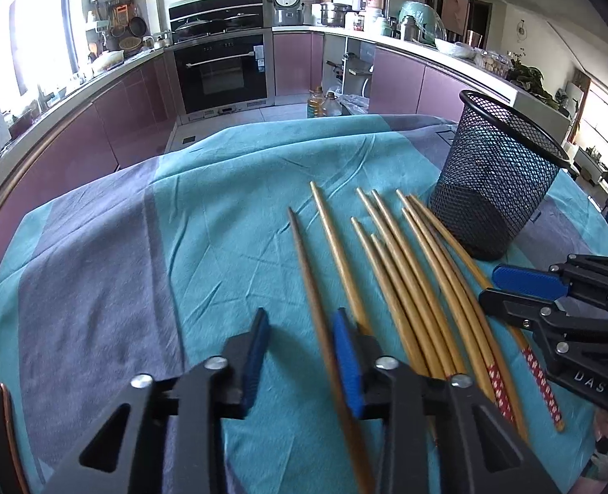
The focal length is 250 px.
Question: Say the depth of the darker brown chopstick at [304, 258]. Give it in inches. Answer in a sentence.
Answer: The camera sees the darker brown chopstick at [304, 258] at a depth of 5.2 inches.

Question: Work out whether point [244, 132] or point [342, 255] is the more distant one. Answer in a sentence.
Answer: Given point [244, 132] and point [342, 255], the farther one from the lens is point [244, 132].

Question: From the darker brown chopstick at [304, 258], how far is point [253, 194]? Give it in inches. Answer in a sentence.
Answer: The straight-line distance between the darker brown chopstick at [304, 258] and point [253, 194] is 2.6 inches.

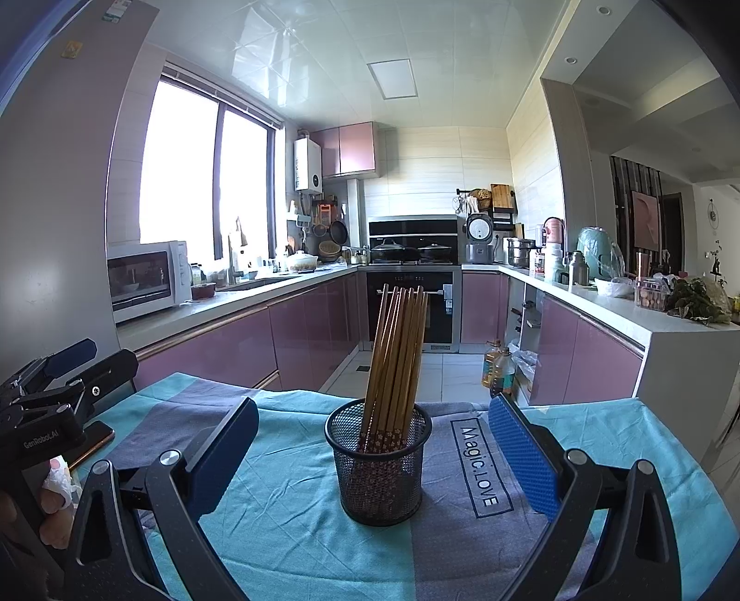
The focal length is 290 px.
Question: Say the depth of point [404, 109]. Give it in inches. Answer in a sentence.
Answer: The camera sees point [404, 109] at a depth of 80.0 inches.

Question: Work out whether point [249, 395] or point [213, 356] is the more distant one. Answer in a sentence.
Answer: Given point [249, 395] and point [213, 356], the farther one from the lens is point [213, 356].

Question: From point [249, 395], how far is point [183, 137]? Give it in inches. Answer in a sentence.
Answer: The straight-line distance between point [249, 395] and point [183, 137] is 66.7 inches.

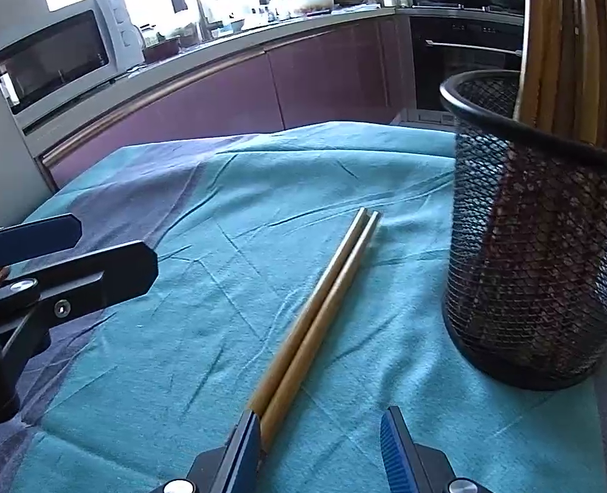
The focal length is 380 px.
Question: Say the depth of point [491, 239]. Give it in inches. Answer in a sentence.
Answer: The camera sees point [491, 239] at a depth of 4.0 inches.

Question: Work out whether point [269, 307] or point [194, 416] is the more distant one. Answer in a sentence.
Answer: Given point [269, 307] and point [194, 416], the farther one from the lens is point [269, 307].

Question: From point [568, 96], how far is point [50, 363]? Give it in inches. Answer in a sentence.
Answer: The straight-line distance between point [568, 96] and point [50, 363] is 10.7 inches.

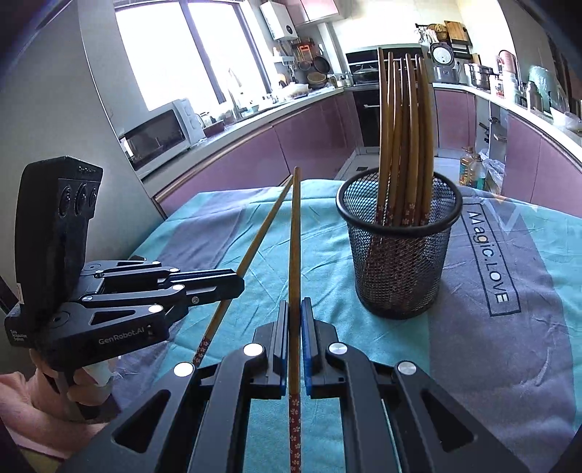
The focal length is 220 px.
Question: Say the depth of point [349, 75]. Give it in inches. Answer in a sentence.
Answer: The camera sees point [349, 75] at a depth of 71.9 inches.

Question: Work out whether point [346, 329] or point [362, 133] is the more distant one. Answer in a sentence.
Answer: Given point [346, 329] and point [362, 133], the farther one from the lens is point [362, 133].

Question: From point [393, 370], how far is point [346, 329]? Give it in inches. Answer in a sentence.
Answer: The straight-line distance between point [393, 370] and point [346, 329] is 4.3 inches.

